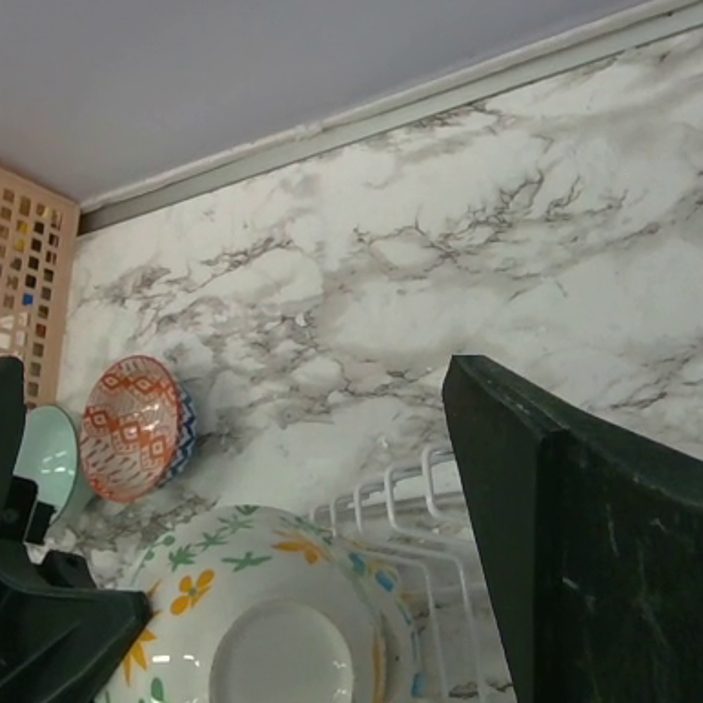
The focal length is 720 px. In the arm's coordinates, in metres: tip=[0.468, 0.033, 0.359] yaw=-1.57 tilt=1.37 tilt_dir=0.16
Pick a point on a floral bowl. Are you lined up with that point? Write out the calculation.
Floral bowl: at (266, 621)
Going straight down, the gripper lands at: (624, 512)
Error right in the image: about -0.069 m
Error up in the image: about -0.051 m
Image right, in the arm's axes = (cos(yaw), sin(yaw)) = (cos(-1.57), sin(-1.57)) = (0.001, -1.000)
Image up, in the arm's axes = (-sin(yaw), cos(yaw)) = (1.000, 0.001)
Move = error right * image right + error up * image up = -0.069 * (0.001, -1.000) + (-0.051) * (1.000, 0.001) = (-0.051, 0.069) m
Target = tip + move = (0.468, 0.033) + (-0.051, 0.069) = (0.417, 0.102) m
Length of the move = sqrt((-0.051)^2 + 0.069^2) = 0.086 m
Lined up (within 0.02 m)? 0.086 >= 0.02, so no
